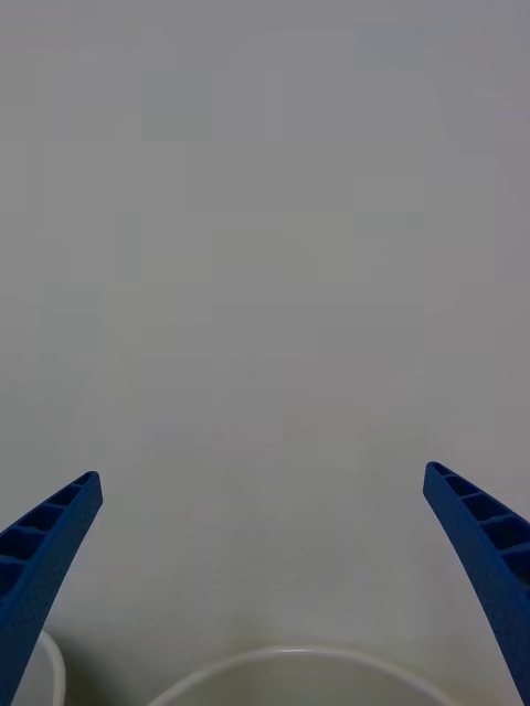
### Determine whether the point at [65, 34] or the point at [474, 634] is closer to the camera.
the point at [474, 634]

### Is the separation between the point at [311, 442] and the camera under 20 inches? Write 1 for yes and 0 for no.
1

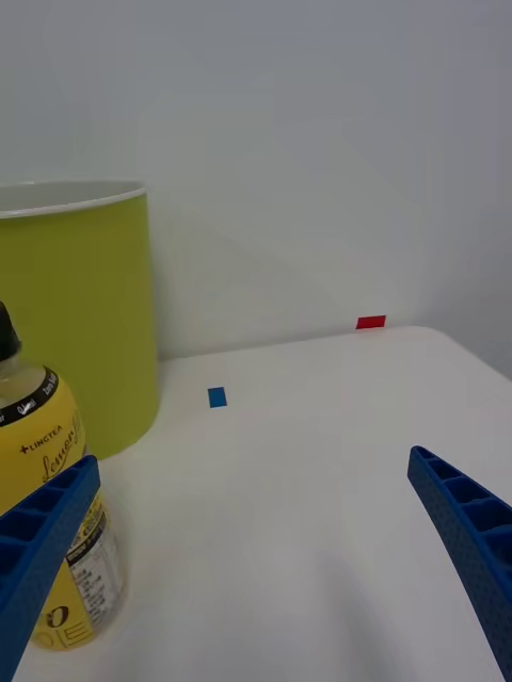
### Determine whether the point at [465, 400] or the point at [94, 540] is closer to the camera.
the point at [94, 540]

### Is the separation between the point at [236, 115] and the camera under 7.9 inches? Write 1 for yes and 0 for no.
0

